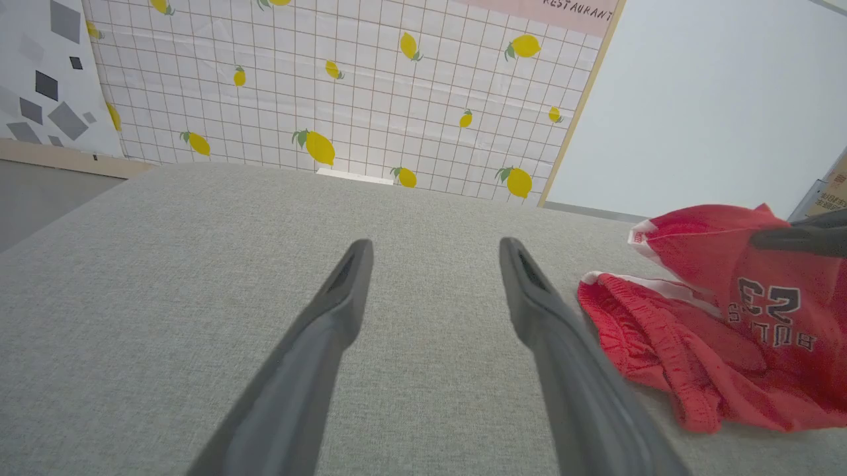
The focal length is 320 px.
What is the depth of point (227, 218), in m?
0.311
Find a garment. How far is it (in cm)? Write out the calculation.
Position in the image: (724, 338)
Opposite edges: (712, 205), (712, 432)
Apparent size = 432 - 205 = 227 px
Real size ≈ 14.6 cm
Distance from the camera = focal length · real size / apparent size = 320 · 14.6 / 227 = 20.6 cm
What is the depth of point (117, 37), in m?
0.744
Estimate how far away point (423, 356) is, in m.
0.216
